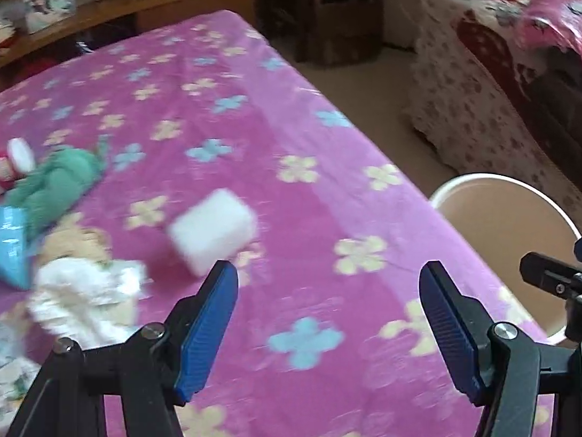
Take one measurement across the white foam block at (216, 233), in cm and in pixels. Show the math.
Physical size: about 4.7 cm
Edges: (196, 204), (233, 256)
Size in the image = sqrt((233 - 196)^2 + (256 - 204)^2) = 64 px
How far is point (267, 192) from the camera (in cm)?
28.9
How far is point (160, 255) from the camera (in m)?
0.23
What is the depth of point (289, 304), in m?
0.22
